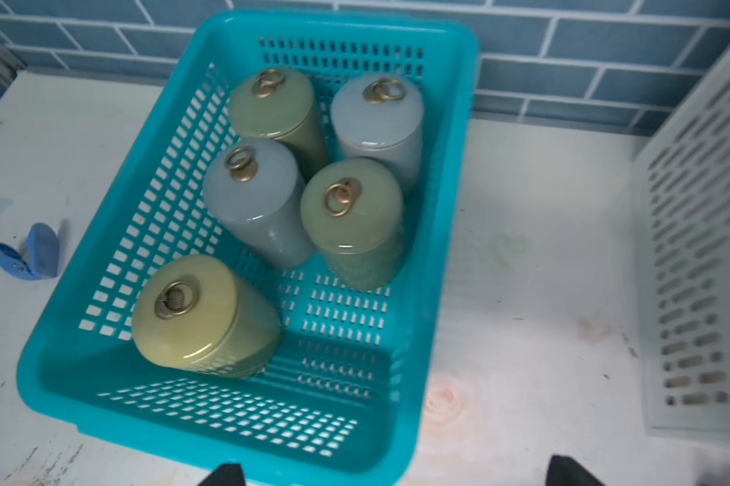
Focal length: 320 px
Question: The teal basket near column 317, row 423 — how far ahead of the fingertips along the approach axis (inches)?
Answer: 4.5in

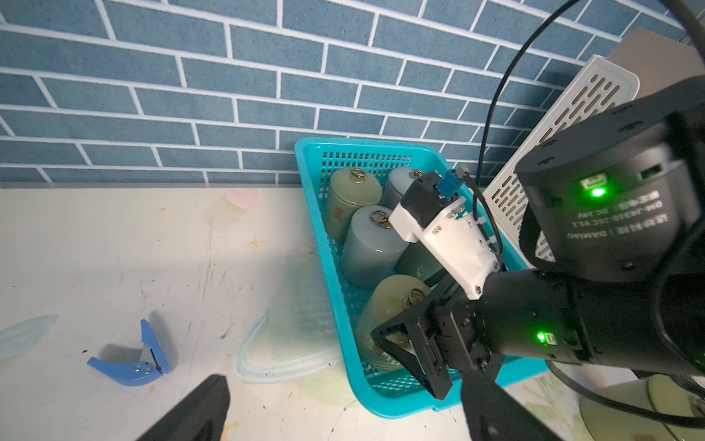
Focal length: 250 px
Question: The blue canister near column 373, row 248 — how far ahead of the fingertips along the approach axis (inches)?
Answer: 8.0in

